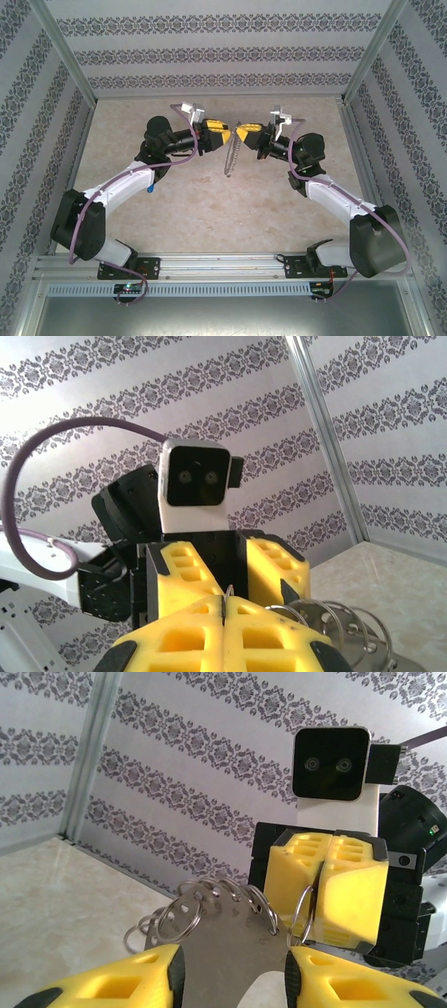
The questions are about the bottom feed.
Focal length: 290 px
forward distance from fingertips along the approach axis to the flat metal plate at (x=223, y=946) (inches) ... 1
